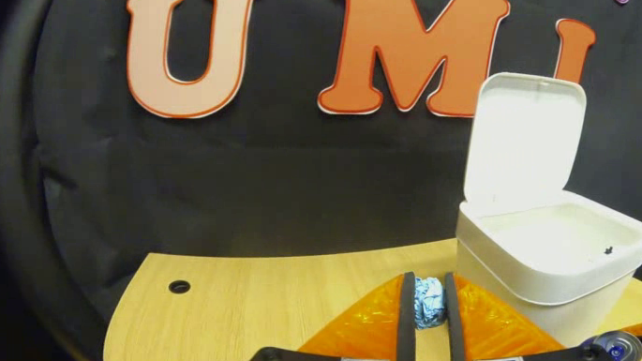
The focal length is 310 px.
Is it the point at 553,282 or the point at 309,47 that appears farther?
the point at 309,47

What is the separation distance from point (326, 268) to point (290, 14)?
595mm

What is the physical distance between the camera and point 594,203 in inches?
11.53

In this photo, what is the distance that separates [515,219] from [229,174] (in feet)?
1.683

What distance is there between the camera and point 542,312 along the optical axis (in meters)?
0.204

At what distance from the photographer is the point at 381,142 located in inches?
22.62

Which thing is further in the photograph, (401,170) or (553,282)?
(401,170)

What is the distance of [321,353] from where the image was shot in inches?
3.38

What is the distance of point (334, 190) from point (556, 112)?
0.443 metres

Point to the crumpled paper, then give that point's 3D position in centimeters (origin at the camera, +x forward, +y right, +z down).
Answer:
(428, 301), at (12.2, 4.4, 6.5)

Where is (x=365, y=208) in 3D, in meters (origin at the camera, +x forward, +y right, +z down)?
(0.642, 0.095, 0.069)

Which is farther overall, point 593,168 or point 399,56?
point 593,168

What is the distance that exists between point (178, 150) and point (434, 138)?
528 millimetres

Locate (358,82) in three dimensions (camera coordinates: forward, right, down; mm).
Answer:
(512, 61, -198)

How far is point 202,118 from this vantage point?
0.529 metres

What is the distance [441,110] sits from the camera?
0.545m

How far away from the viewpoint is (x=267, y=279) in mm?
641

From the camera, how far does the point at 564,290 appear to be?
0.185 meters
